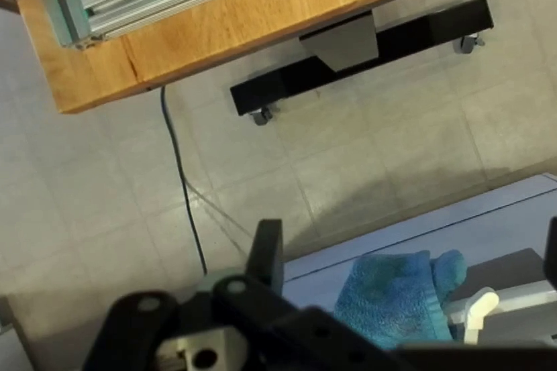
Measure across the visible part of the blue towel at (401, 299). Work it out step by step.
Physical size: about 12.3 cm
Endpoints: (335, 305), (447, 296)
Size in the image = sqrt((447 - 335)^2 + (305 - 296)^2) = 112 px
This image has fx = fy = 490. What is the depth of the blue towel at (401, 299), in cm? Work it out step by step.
Depth = focal length * physical size / size in the image = 490 * 12.3 / 112 = 53.8 cm
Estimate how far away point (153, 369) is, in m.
0.094
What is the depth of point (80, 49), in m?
0.526
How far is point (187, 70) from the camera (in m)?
0.541
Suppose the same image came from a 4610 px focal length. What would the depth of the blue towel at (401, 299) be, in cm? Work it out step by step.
Depth = focal length * physical size / size in the image = 4610 * 12.3 / 112 = 506.3 cm
